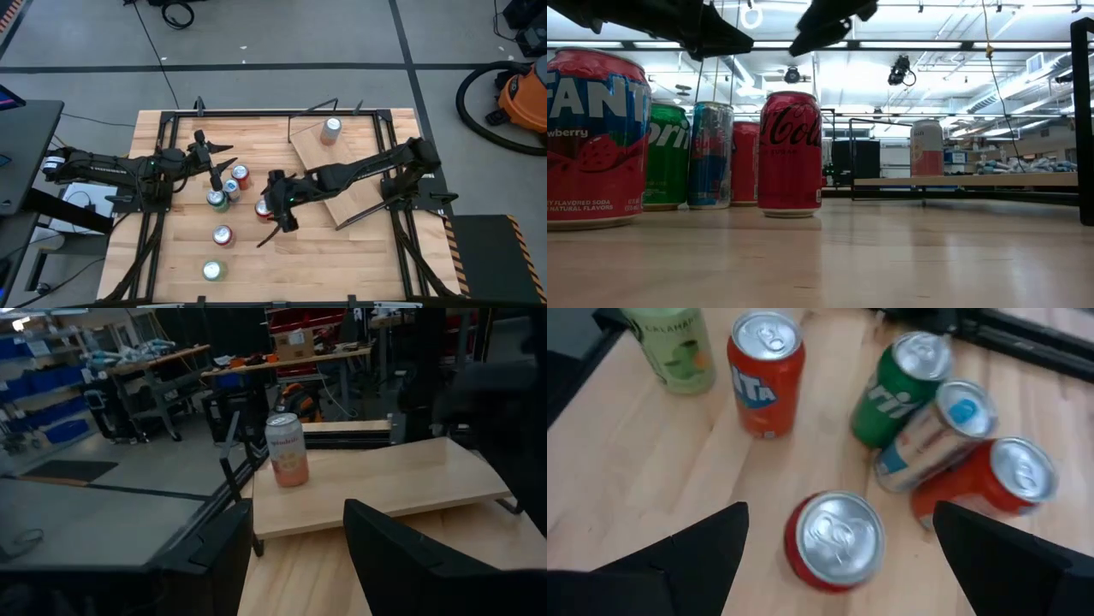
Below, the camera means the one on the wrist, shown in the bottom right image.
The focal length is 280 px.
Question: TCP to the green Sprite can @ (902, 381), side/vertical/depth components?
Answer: 5.9 cm to the right, 3.9 cm up, 14.6 cm forward.

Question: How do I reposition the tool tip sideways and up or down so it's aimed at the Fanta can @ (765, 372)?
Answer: 5.2 cm to the left, 4.7 cm up.

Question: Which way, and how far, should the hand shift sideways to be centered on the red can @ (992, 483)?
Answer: 11.9 cm to the right.

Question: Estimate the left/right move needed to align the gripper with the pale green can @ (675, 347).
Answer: 14.2 cm to the left.

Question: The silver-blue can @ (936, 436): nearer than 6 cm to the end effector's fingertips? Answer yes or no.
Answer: No.

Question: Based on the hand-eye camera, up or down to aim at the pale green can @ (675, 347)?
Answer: Up.

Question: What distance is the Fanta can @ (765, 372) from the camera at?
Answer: About 21.4 cm.

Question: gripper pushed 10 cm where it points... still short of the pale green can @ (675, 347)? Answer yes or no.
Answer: Yes.

